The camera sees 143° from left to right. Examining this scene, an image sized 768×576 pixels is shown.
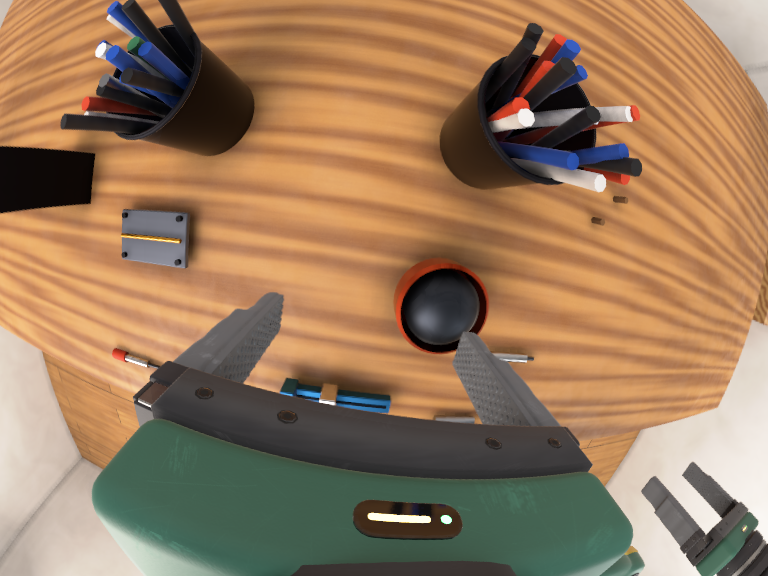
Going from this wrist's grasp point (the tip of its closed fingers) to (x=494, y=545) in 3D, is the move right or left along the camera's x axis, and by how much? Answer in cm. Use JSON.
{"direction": "right", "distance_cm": 2.6}

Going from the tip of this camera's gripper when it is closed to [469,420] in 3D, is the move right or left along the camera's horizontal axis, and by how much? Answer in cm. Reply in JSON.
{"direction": "right", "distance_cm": 13.1}

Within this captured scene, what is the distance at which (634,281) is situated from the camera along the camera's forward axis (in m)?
0.379

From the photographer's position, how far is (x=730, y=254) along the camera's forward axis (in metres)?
0.381

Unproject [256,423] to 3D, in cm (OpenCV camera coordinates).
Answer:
(-2.7, 2.9, 5.7)

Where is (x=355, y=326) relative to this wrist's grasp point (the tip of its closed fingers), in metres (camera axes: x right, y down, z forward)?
(-0.027, 0.020, 0.190)

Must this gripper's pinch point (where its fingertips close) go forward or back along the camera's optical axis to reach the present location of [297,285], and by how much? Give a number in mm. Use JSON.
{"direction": "forward", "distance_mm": 173}

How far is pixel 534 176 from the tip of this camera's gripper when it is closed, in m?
0.164

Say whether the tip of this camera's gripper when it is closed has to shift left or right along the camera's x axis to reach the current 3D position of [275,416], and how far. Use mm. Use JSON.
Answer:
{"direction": "left", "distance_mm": 17}

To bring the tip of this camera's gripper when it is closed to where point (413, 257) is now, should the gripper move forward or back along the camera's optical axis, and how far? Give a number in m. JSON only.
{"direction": "forward", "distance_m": 0.171}

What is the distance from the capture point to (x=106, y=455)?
4.572 feet

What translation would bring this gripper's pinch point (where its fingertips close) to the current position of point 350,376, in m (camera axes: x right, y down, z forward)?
(-0.037, 0.090, 0.207)

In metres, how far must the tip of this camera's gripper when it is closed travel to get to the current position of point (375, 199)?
0.198

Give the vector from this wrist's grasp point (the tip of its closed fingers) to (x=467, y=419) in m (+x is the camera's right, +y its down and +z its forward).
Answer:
(0.128, 0.164, 0.222)

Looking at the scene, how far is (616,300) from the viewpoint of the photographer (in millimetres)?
385

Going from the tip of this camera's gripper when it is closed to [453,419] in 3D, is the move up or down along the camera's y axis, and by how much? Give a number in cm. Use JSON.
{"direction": "down", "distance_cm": 16.1}

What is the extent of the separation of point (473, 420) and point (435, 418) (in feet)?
0.191

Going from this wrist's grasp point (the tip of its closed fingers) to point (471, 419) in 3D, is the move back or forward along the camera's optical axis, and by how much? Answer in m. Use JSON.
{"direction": "forward", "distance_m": 0.222}
